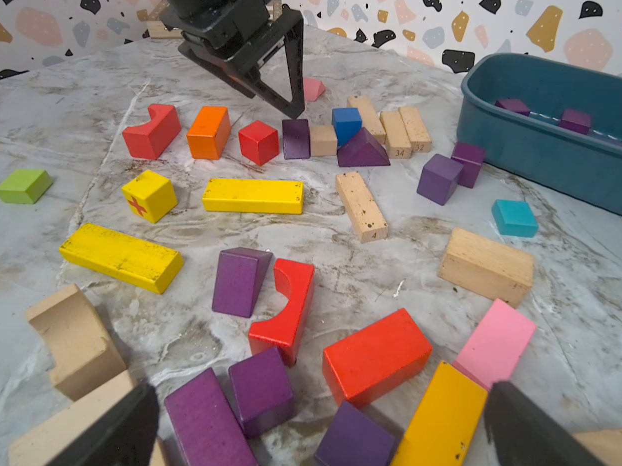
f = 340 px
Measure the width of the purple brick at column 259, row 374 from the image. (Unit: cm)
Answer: 2.9
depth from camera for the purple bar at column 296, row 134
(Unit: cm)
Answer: 36.8
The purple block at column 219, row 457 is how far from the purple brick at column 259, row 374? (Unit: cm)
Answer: 4.0
